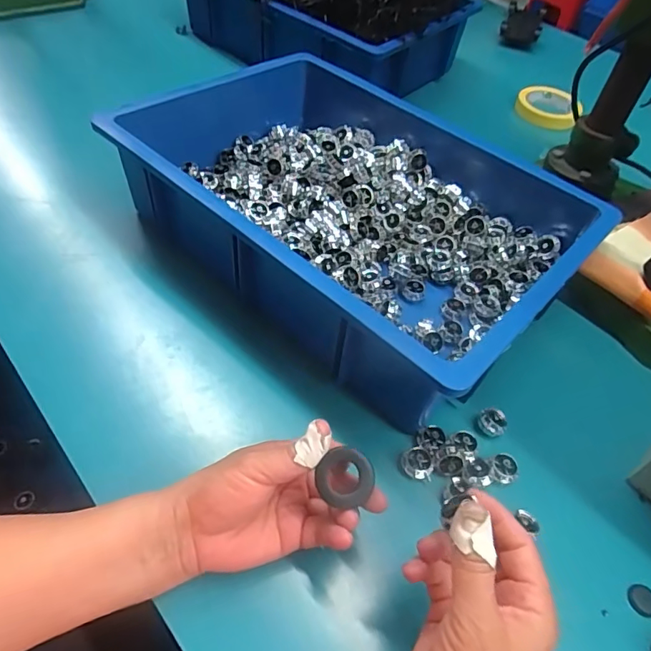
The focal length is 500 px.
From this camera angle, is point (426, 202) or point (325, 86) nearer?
point (426, 202)

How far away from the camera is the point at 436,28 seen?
0.808m

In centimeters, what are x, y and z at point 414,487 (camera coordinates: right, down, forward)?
(7.1, 13.0, 39.8)

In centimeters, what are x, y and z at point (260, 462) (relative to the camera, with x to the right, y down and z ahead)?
(-4.1, 8.7, 31.4)

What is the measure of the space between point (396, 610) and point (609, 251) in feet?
1.366

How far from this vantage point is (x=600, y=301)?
534mm

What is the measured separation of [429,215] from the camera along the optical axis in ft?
1.924

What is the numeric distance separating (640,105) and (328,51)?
677 millimetres

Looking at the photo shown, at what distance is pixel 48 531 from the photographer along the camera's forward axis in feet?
0.980

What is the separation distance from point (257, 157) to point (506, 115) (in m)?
0.636

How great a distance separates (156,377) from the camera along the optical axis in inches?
17.16

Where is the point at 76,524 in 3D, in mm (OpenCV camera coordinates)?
(-152, 122, 303)

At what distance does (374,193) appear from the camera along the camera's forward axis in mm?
589

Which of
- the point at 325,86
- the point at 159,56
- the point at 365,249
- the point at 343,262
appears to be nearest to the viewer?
the point at 343,262

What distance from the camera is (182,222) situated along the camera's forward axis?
0.502 meters

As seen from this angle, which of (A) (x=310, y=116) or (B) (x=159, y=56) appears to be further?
(B) (x=159, y=56)

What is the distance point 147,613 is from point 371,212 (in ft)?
1.547

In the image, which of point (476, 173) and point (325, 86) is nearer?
point (476, 173)

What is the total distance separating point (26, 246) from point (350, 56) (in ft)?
3.494

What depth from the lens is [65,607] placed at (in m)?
0.287

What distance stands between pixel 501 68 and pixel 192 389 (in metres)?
1.032

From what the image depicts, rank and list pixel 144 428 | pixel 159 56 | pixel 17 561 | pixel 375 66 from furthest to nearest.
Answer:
pixel 159 56
pixel 375 66
pixel 144 428
pixel 17 561

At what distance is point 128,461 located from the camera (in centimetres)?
38.7
